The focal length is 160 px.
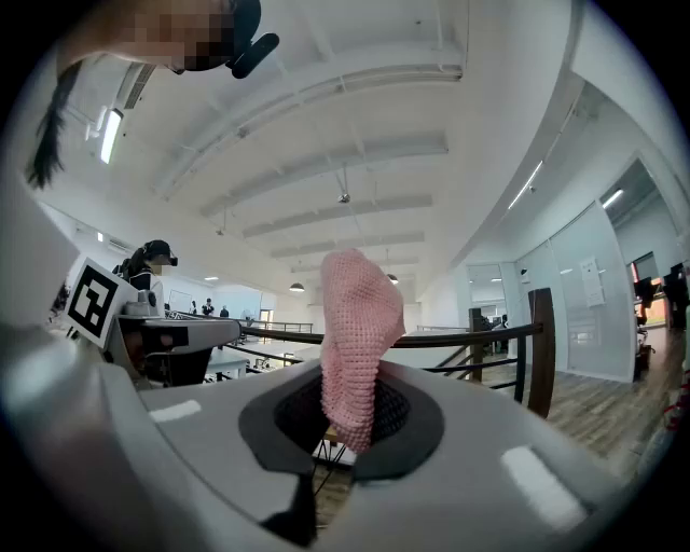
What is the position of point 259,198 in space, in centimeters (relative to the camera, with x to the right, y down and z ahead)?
(-208.2, -198.5, 362.4)

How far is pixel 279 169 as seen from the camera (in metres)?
2.77

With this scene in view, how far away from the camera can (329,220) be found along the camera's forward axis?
450.2 centimetres

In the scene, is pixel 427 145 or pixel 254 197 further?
pixel 254 197

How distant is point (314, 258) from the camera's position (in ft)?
21.37

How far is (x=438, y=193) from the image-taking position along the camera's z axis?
120.73 inches

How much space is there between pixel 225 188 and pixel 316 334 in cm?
398.2

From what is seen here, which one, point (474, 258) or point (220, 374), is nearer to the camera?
point (220, 374)

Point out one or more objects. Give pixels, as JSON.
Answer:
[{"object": "cloth", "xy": [353, 344]}]

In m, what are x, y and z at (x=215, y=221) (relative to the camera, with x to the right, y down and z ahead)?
(-3.966, -1.763, 4.214)

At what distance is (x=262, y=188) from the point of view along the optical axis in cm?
315.5

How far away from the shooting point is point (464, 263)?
3.57m

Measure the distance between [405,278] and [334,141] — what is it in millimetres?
6778

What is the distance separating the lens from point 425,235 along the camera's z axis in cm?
487.0

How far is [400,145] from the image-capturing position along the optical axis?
2239 millimetres

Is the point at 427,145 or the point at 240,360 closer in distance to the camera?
the point at 240,360

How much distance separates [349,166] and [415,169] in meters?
1.33

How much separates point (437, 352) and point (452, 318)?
1.79 metres
